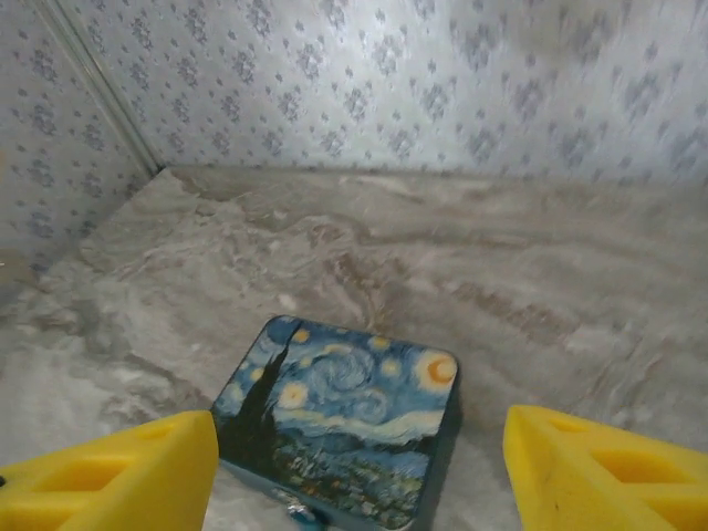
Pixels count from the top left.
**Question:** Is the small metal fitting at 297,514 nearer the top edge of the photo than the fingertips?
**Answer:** no

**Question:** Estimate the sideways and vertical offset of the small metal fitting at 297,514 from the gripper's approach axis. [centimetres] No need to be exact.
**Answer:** left by 4 / down by 22

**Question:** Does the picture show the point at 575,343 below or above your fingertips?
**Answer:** above

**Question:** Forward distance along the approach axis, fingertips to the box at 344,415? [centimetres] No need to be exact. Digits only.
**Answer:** 16

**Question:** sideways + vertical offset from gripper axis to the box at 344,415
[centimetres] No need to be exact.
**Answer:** left by 1 / down by 16

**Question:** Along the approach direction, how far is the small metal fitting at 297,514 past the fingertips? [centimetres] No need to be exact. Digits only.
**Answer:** 13

